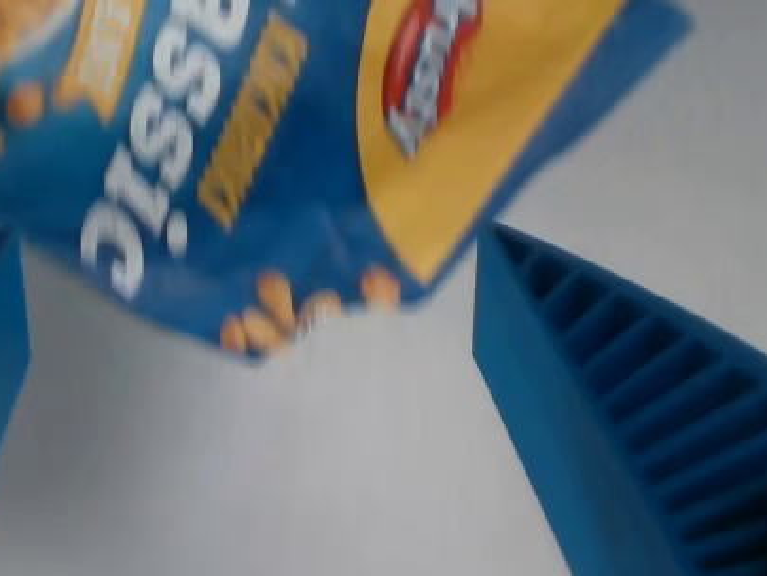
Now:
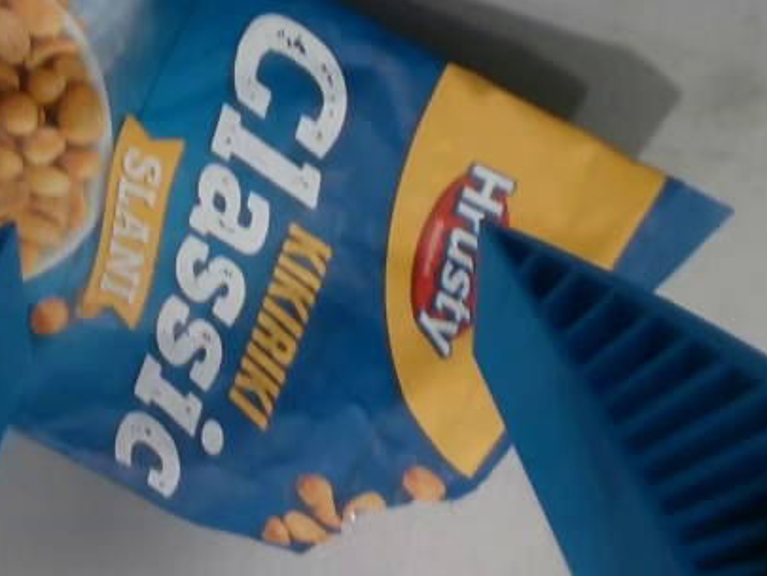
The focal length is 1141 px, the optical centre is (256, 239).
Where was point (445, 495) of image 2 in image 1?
[399, 297]
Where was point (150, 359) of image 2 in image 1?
[121, 149]
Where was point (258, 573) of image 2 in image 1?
[210, 393]
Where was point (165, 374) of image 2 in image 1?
[135, 168]
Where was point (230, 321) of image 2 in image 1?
[203, 114]
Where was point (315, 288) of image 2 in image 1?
[288, 84]
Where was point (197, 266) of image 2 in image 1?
[175, 54]
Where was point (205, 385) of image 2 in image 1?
[174, 181]
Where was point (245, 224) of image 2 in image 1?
[225, 12]
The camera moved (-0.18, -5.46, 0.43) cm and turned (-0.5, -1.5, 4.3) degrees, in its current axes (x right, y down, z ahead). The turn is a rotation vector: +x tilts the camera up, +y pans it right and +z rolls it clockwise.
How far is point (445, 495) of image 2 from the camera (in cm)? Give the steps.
Same point in image 1: (399, 297)
Lens distortion: small
With the camera's turn undone = (399, 297) rotated by (0.5, 1.5, -4.3) degrees = (433, 275)
Parallax in y = 275 - 495 = -220 px
Pixels from centre = 275 - 239 = 36 px
Depth = (focal length * move down - pixels from centre * move ahead) / parallax = (1141 * (-5.46) - 36 * 0.43) / (-220) = (-6229.86 - 15.48) / (-220) = -6245.34 / (-220) = 28.4 cm
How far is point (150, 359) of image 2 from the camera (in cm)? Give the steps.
Same point in image 1: (121, 149)
Lens distortion: small
With the camera's turn undone = (121, 149) rotated by (0.5, 1.5, -4.3) degrees = (144, 148)
Parallax in y = 148 - 359 = -211 px
Pixels from centre = 148 - 239 = -91 px
Depth = (focal length * move down - pixels from centre * move ahead) / parallax = (1141 * (-5.46) - (-91) * 0.43) / (-211) = (-6229.86 - (-39.13)) / (-211) = -6190.73 / (-211) = 29.3 cm
